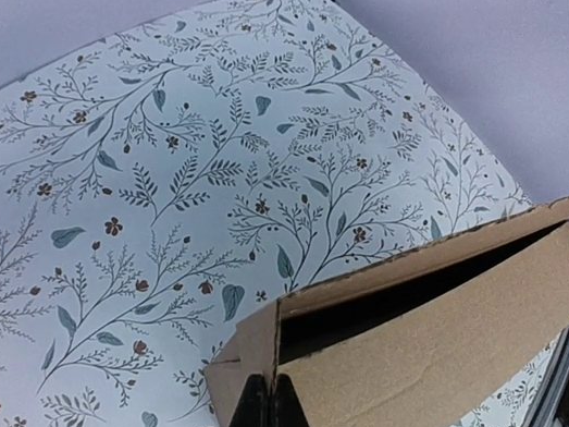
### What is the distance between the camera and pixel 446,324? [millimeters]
153 mm

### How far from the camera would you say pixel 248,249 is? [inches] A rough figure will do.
13 in

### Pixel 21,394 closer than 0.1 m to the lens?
no

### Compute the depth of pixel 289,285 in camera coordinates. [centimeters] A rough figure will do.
34 cm

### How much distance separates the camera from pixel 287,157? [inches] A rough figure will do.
16 in

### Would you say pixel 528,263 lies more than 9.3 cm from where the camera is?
yes

